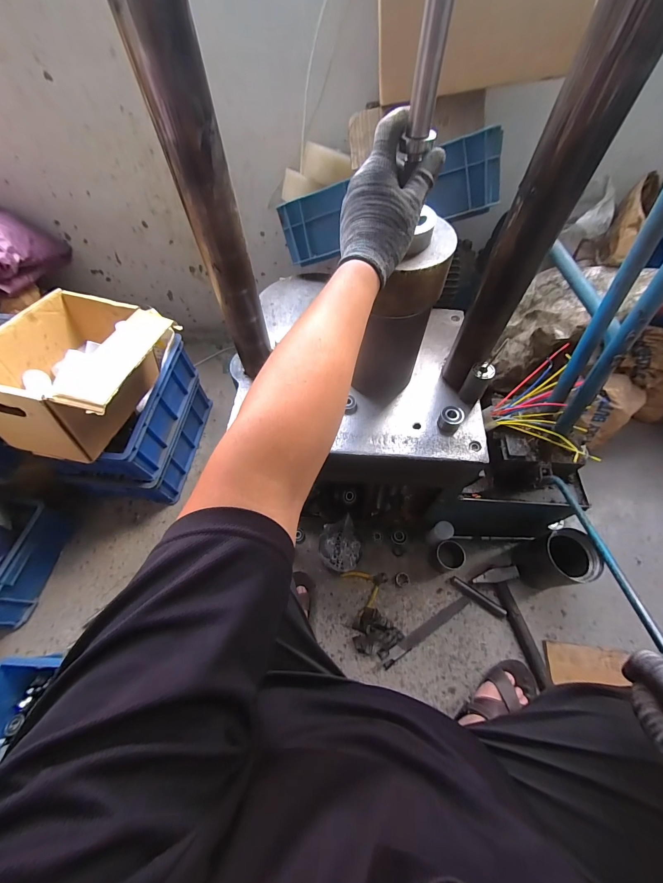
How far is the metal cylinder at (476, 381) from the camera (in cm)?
57.2
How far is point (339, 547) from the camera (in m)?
0.801
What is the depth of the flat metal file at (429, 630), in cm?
80.4
